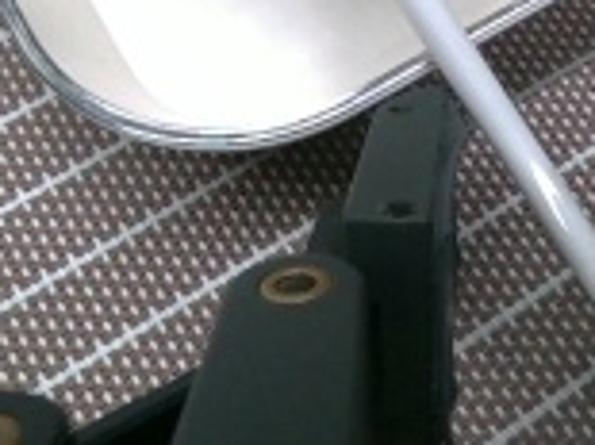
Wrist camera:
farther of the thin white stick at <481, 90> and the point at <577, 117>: The point at <577, 117>
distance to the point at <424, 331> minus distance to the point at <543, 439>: -1 in
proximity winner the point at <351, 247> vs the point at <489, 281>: The point at <351, 247>
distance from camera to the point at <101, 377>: 5 in
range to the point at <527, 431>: 4 in
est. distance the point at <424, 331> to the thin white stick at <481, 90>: 1 in
